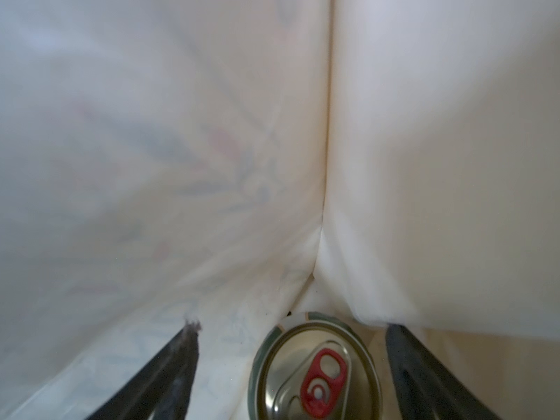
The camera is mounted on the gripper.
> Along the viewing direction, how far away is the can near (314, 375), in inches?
4.1 inches.
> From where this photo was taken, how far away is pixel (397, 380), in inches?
3.1 inches.
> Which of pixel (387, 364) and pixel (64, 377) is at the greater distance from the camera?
Pixel (387, 364).
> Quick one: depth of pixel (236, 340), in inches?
6.3 inches.
